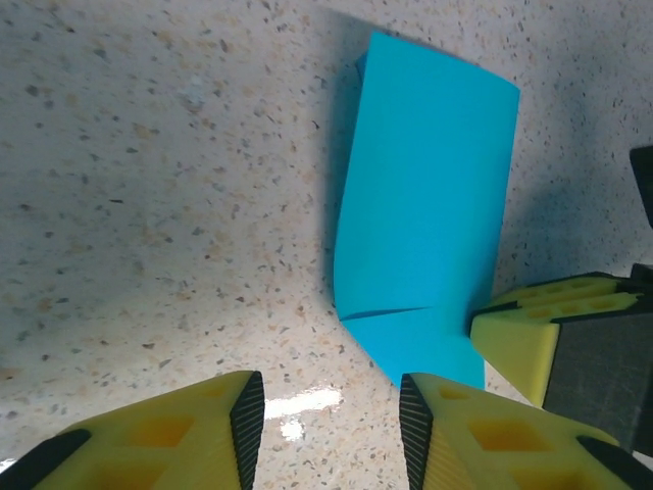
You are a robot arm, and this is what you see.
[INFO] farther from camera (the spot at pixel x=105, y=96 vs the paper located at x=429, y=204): The paper located at x=429, y=204
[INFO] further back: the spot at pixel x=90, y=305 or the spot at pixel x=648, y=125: The spot at pixel x=648, y=125
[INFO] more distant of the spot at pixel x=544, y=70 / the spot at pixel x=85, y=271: The spot at pixel x=544, y=70
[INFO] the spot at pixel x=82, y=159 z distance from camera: 11 cm
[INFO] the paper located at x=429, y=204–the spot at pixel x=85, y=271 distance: 13 cm
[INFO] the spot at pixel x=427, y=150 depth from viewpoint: 17 cm
